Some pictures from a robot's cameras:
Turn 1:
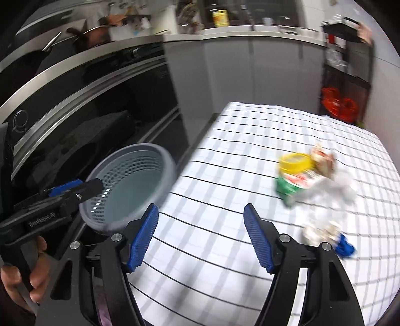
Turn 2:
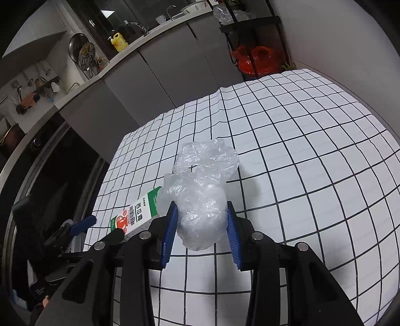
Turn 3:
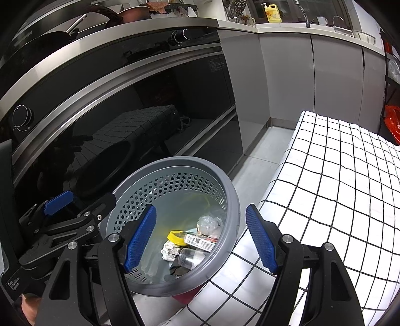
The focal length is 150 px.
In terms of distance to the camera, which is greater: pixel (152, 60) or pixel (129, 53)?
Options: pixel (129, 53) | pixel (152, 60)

pixel (152, 60)

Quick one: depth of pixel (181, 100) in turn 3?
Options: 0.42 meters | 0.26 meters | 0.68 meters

0.42 meters

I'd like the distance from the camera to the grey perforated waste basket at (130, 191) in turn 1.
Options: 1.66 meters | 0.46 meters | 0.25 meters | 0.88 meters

0.46 meters

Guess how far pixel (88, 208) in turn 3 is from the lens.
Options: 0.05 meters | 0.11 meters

0.11 meters

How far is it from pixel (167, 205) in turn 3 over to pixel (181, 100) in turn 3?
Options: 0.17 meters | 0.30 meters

0.30 meters

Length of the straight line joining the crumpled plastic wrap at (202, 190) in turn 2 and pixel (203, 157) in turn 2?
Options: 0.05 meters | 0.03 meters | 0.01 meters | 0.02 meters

0.05 meters

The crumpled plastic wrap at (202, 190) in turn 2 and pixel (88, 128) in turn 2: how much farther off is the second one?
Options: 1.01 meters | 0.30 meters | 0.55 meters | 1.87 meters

0.55 meters

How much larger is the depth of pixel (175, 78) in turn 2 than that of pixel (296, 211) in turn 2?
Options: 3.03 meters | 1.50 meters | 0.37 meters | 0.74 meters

0.74 meters

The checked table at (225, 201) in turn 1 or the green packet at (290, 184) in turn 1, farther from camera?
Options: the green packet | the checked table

the checked table

